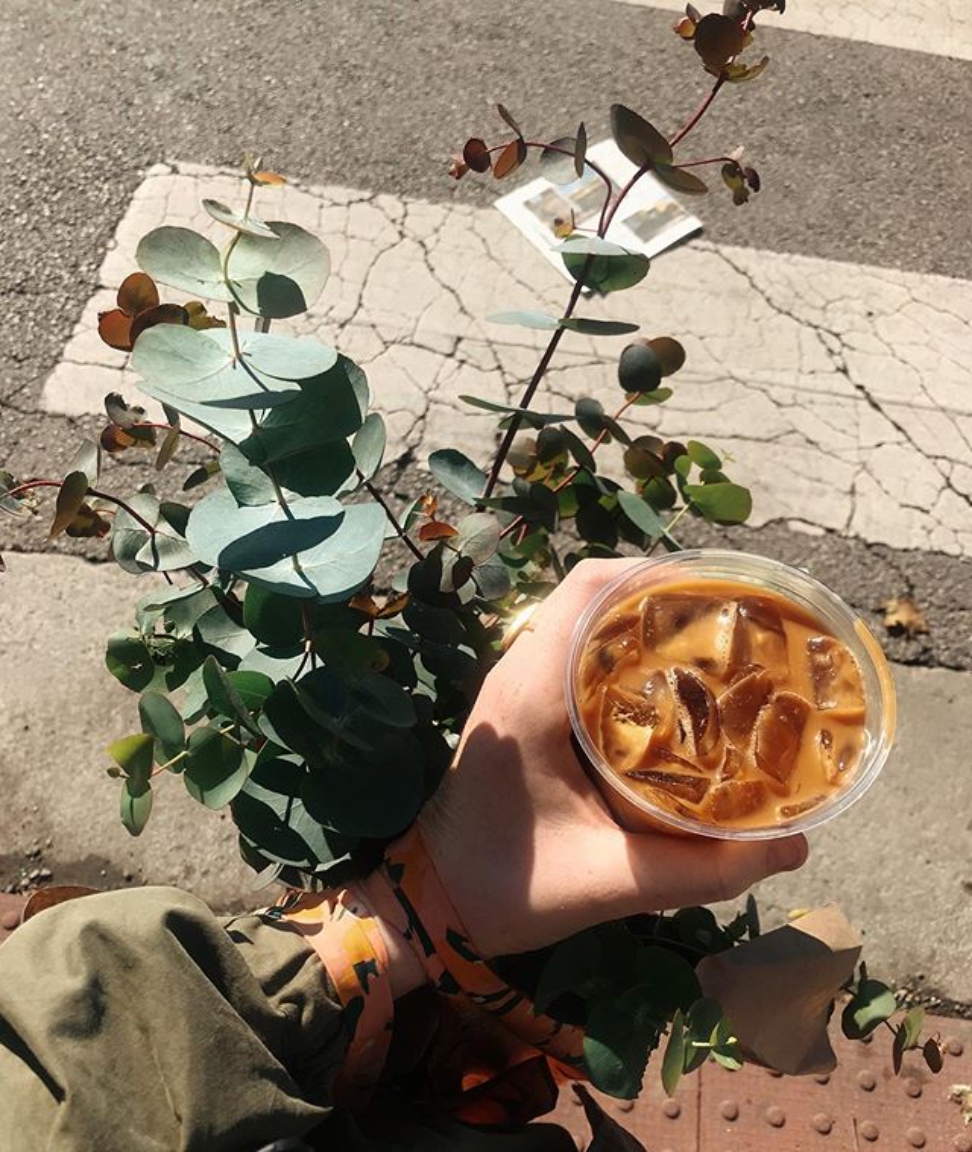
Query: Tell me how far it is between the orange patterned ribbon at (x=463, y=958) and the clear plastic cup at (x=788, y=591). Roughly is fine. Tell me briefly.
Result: Approximately 16cm.
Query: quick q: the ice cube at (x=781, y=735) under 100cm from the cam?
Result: Yes
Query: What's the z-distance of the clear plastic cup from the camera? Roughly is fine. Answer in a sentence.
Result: That's 53cm.
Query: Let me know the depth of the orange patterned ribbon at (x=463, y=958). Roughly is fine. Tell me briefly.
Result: About 53cm from the camera.
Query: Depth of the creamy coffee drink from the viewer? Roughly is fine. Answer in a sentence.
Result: It's roughly 49cm from the lens.
